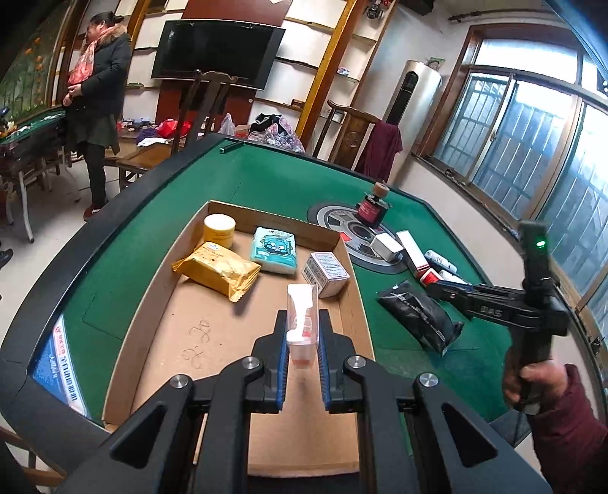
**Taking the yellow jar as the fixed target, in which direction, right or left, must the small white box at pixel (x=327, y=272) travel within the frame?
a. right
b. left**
b

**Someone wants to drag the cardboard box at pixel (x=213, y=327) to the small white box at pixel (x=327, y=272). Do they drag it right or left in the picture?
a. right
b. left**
a

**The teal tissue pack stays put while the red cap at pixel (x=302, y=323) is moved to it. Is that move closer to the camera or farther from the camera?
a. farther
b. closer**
a

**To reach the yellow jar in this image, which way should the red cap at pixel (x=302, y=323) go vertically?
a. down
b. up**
b

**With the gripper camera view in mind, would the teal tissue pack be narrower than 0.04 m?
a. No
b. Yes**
a

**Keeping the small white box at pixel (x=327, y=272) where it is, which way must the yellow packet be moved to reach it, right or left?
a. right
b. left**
a

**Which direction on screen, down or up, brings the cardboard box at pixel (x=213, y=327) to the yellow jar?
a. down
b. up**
b

